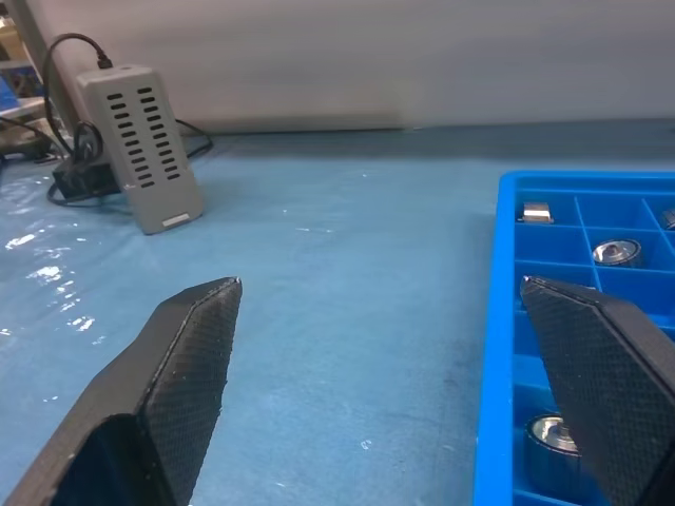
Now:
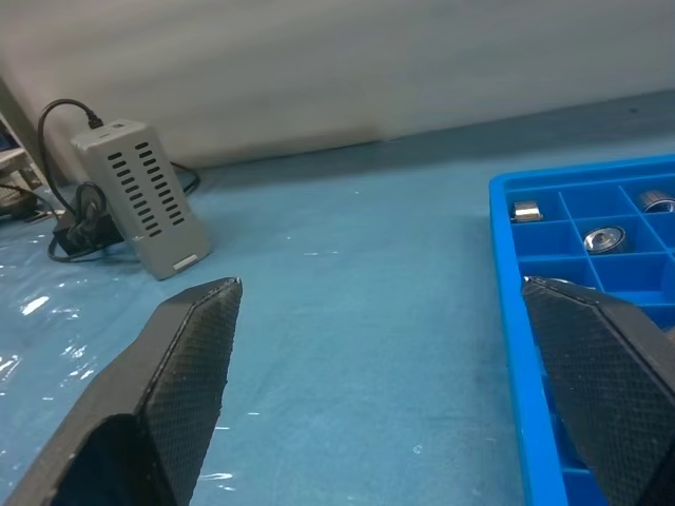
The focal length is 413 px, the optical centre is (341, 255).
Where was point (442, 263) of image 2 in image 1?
[437, 255]
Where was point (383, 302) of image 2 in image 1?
[365, 286]
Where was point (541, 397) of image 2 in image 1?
[507, 407]
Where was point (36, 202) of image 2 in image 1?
[49, 146]
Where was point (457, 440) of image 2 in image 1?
[410, 442]
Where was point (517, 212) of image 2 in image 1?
[525, 212]
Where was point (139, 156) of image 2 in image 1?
[141, 101]
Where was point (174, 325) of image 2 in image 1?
on the gripper
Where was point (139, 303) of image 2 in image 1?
[121, 253]
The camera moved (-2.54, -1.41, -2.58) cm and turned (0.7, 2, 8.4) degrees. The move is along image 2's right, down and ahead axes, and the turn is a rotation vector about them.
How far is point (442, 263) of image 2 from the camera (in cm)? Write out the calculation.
Same point in image 1: (437, 255)
Lens distortion: small
With the camera's turn undone = (437, 255) rotated by (-0.7, -2, -8.4) degrees = (421, 247)
Parallax in x = 421 - 442 = -21 px
Pixels from centre = 421 - 341 = 80 px
Depth = (focal length * move right - pixels from centre * move ahead) / parallax = (413 * (-2.54) - 80 * (-2.58)) / (-21) = (-1049.02 - (-206.4)) / (-21) = -842.62 / (-21) = 40.1 cm
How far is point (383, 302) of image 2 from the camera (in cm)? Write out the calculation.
Same point in image 1: (365, 286)
Lens distortion: small
With the camera's turn undone = (365, 286) rotated by (-0.7, -2, -8.4) degrees = (355, 288)
Parallax in x = 355 - 383 = -28 px
Pixels from centre = 355 - 341 = 14 px
Depth = (focal length * move right - pixels from centre * move ahead) / parallax = (413 * (-2.54) - 14 * (-2.58)) / (-28) = (-1049.02 - (-36.12)) / (-28) = -1012.9 / (-28) = 36.2 cm
